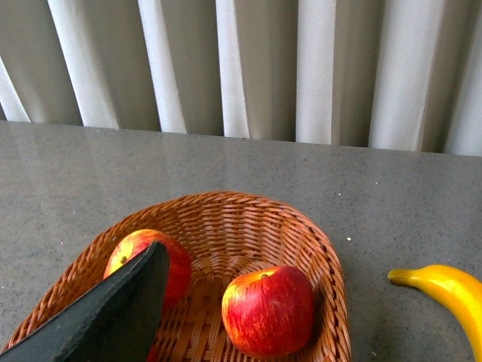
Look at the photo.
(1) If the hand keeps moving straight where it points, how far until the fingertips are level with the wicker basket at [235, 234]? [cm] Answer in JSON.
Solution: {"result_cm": 26.5}
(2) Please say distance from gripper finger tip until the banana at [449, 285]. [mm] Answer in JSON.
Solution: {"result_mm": 327}
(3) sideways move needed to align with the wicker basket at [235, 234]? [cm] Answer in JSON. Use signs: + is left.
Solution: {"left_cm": 6.7}
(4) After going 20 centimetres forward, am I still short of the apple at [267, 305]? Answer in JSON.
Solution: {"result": false}
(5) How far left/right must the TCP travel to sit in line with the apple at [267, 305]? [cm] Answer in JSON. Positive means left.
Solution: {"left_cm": 2.3}
